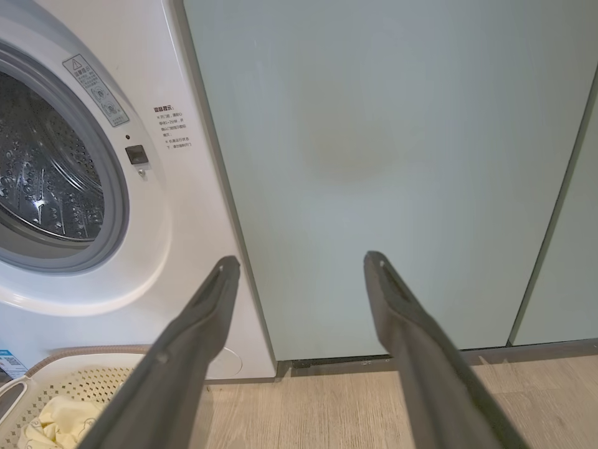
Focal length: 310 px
1. Would you say the surface at x=164, y=353 or the surface at x=526, y=224 is farther from the camera?
Probably the surface at x=526, y=224.
2. What's the distance from my viewpoint to the surface at x=37, y=377 (millimeters)?
I'd estimate 539 millimeters.
3. Measure the surface at x=37, y=377 to the surface at x=113, y=76, straight line. Measure in millimeters.
Looks like 559 millimeters.
4. Estimate the distance between the camera and the surface at x=113, y=76. Measure in millimeters.
I'd say 320 millimeters.
5. Pick the nearer of the surface at x=174, y=338 and the surface at x=217, y=139.
The surface at x=174, y=338 is nearer the lens.
6. Depth reading at the surface at x=251, y=141 (millimeters)?
Looks like 353 millimeters.
